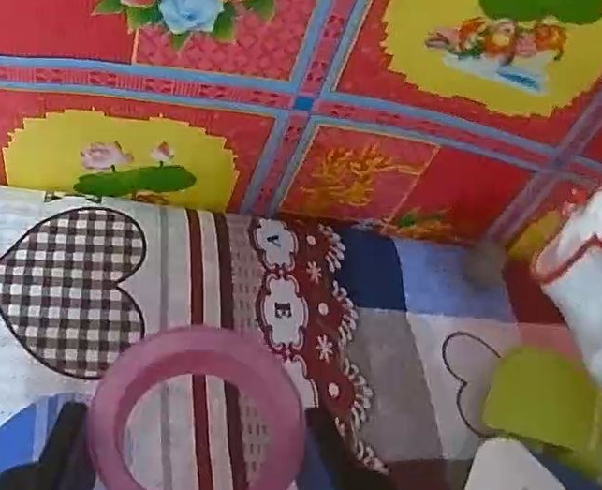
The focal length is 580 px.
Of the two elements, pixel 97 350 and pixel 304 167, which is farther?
pixel 304 167

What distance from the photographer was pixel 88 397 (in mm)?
211

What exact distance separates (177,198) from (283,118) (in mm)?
75

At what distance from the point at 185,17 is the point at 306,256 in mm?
133

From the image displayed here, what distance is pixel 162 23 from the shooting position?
0.199 metres

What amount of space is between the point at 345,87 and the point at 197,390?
0.462 feet

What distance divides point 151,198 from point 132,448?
13.0 centimetres

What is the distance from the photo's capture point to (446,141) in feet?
0.888

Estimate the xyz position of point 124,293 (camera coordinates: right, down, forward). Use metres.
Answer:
(-0.076, 0.021, 0.240)

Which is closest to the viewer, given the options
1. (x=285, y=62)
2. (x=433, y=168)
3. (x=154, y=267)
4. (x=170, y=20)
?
(x=170, y=20)

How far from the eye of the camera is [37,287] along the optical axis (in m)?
0.228

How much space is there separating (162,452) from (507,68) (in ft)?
0.710

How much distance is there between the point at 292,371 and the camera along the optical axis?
0.812 ft

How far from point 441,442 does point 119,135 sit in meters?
0.202

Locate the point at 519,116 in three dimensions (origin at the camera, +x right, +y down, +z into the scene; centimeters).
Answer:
(10.7, -6.2, 26.1)

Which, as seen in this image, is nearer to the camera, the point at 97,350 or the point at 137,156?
the point at 97,350

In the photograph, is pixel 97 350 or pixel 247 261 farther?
pixel 247 261

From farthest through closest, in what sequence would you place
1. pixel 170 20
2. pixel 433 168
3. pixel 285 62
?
pixel 433 168 → pixel 285 62 → pixel 170 20

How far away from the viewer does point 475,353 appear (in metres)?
0.289

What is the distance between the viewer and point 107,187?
0.898ft

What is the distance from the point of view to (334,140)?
26.4 cm

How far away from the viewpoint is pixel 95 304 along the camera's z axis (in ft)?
0.765

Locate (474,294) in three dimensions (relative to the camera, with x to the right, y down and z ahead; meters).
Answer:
(0.098, 0.027, 0.314)
